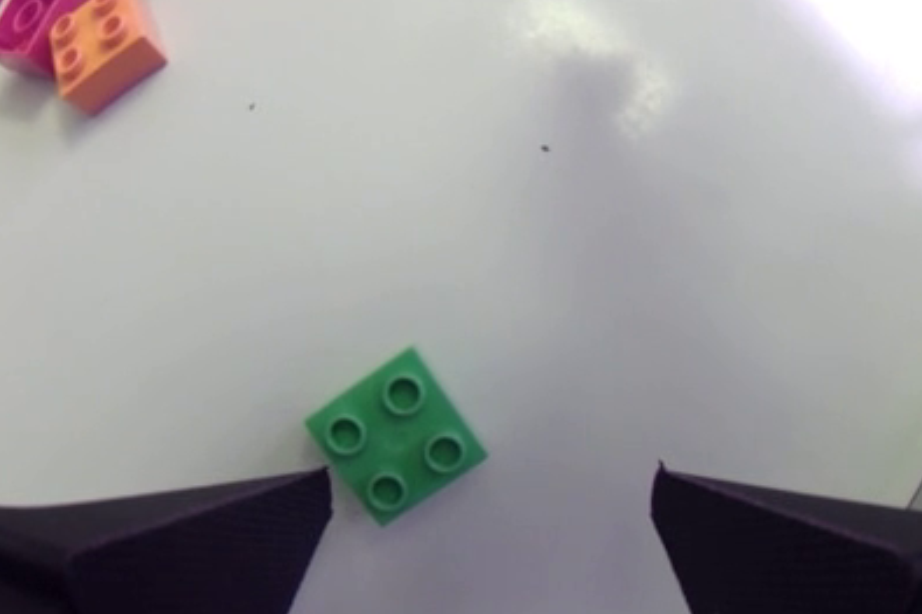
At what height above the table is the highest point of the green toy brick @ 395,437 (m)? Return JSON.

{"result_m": 0.022}

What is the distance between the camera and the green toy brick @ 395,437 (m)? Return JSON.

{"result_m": 0.118}

